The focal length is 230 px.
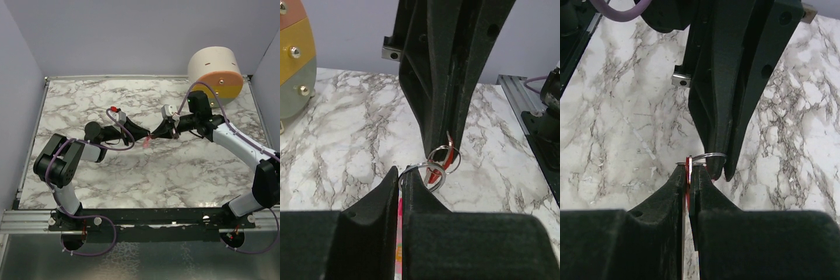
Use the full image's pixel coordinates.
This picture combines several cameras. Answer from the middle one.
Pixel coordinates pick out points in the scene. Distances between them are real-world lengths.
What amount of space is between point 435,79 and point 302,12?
456 mm

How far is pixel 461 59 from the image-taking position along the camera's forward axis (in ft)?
0.444

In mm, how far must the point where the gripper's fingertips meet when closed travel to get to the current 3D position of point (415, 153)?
287

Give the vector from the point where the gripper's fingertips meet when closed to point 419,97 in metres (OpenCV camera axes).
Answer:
(0.011, -0.051, 0.017)

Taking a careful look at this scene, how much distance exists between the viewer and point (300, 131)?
0.455 meters

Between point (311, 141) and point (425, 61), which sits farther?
point (311, 141)

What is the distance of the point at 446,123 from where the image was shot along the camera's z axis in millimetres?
137

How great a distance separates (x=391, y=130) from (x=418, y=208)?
40.9 cm

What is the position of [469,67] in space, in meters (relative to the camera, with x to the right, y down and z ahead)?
(0.028, -0.042, 0.133)

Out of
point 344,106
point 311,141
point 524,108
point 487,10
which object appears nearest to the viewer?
point 487,10

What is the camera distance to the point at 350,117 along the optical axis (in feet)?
1.662

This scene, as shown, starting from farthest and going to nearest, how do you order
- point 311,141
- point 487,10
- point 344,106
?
1. point 344,106
2. point 311,141
3. point 487,10

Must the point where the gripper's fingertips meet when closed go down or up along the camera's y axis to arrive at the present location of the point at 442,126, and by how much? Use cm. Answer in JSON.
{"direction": "up", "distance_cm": 2.8}

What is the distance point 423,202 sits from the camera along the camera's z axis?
0.280 feet

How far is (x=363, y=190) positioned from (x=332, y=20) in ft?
1.764

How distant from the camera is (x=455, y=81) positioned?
0.135 meters

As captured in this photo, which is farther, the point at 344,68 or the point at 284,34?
the point at 344,68

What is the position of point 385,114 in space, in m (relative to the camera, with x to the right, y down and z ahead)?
(-0.080, -0.058, 0.527)

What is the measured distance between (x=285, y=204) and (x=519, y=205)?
35.6cm

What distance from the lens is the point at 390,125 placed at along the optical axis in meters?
0.496

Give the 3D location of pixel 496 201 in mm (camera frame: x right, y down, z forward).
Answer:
(121, 98, 364)

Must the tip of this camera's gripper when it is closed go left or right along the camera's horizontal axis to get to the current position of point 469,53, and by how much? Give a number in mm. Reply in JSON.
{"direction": "right", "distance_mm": 40}

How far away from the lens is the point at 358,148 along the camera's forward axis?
433 millimetres

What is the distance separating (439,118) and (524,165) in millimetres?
359

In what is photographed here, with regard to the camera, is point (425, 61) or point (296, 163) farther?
point (296, 163)

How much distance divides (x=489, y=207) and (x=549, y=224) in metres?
0.089

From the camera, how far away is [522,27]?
645mm
